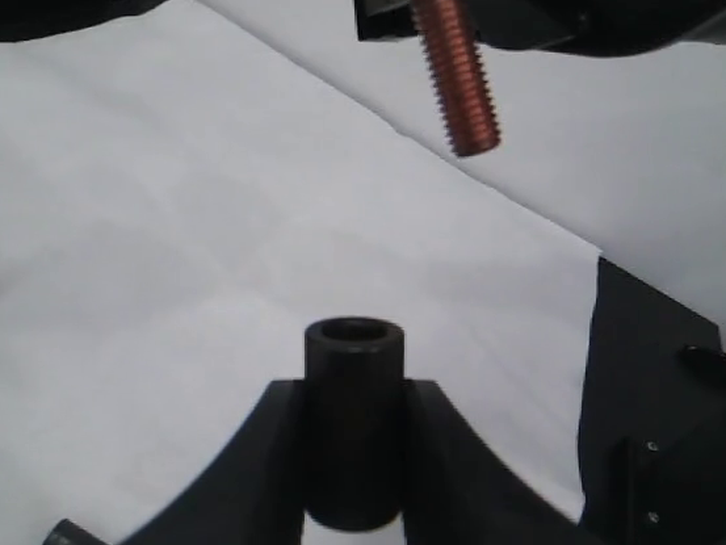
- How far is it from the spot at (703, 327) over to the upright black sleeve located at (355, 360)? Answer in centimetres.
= 69.6
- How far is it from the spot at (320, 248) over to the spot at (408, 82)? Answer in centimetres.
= 26.4
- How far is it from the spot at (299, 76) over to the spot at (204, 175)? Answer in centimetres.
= 24.3
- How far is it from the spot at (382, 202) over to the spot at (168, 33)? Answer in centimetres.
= 29.8
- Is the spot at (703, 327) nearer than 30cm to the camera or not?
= nope
